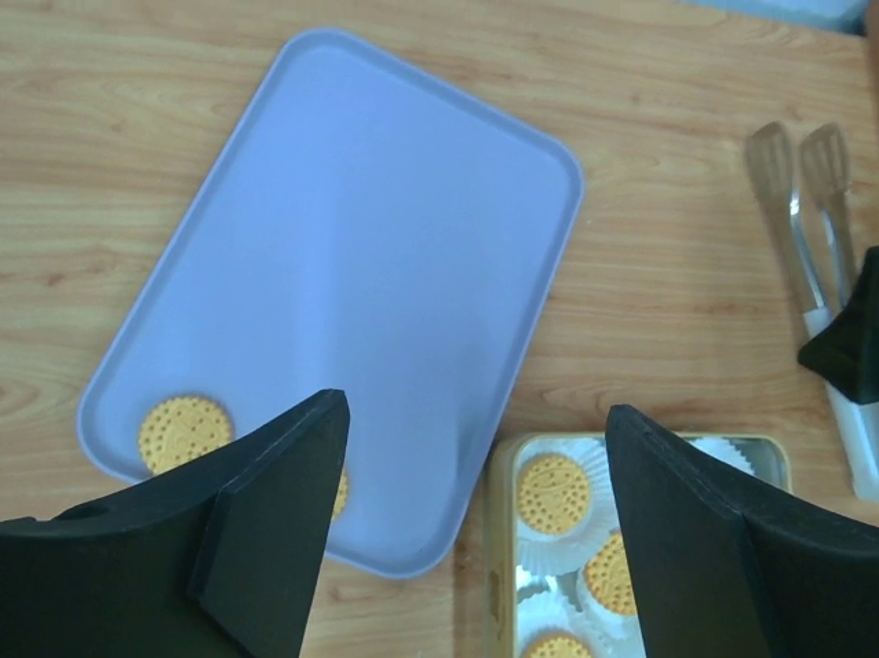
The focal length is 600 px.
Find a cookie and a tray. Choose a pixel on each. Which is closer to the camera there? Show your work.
Cookie: at (185, 430), depth: about 32.7 cm
Tray: at (356, 269), depth: about 37.5 cm
Comparison: 32.7 < 37.5
Closer to the camera: cookie
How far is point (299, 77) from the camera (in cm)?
38.9
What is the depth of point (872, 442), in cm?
42.6
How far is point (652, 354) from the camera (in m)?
0.42
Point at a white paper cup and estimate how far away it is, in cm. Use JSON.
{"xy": [550, 554], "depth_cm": 35.8}
